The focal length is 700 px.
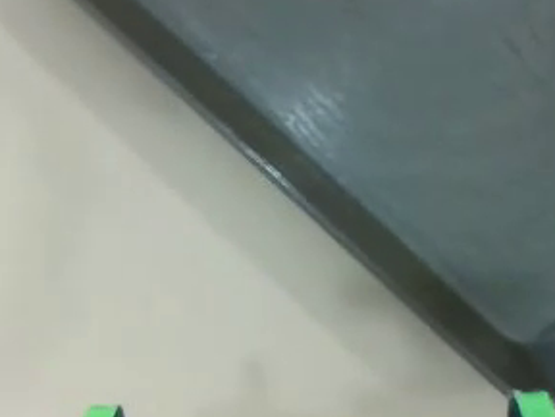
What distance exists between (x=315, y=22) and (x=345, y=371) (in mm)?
149

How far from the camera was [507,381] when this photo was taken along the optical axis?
25.7cm

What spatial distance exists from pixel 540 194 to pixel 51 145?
21.5cm

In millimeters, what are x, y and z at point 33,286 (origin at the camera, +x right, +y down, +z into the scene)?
(-109, 34, 299)

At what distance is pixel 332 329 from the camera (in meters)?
0.29

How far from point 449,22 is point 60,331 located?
21.7 cm

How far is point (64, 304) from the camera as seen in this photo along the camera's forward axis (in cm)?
29.8

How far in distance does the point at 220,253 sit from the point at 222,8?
0.10 meters

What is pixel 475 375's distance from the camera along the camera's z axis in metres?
0.28

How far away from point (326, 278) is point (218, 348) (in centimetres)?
5.4

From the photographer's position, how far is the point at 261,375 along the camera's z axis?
291 mm

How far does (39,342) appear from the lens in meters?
0.30

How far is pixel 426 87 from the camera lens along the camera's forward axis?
28.8cm

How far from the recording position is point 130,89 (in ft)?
0.98

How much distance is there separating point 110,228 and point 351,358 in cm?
11.7

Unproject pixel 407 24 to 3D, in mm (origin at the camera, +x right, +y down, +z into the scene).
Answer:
(55, -79, 290)

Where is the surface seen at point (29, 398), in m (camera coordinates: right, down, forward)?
(-0.113, 0.085, 0.297)

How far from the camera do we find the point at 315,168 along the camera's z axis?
286 mm
